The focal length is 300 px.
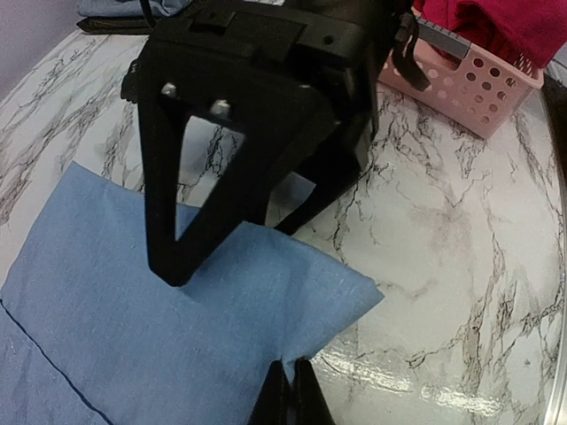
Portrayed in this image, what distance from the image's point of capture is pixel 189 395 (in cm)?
13.7

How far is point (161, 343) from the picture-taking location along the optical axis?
5.91 inches

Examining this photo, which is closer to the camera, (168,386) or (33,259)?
(168,386)

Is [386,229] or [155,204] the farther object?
[386,229]

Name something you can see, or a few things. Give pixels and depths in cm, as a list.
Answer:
- folded blue cloth (115,345): 15.0 cm

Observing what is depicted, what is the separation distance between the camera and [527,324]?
0.161m

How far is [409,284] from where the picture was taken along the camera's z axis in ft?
0.582

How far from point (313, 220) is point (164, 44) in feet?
0.470

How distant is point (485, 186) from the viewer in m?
0.210

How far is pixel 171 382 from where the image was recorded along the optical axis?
0.140m

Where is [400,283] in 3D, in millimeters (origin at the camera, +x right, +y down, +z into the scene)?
(70, 41, 178)

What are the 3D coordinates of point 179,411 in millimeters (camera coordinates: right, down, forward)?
(-60, 105, 133)

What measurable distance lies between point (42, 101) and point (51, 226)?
0.203 meters

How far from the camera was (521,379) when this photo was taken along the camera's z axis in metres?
0.145

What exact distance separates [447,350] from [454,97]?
199mm

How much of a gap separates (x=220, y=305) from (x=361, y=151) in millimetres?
108

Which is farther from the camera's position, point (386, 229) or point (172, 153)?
point (386, 229)

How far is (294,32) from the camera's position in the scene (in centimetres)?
7.5
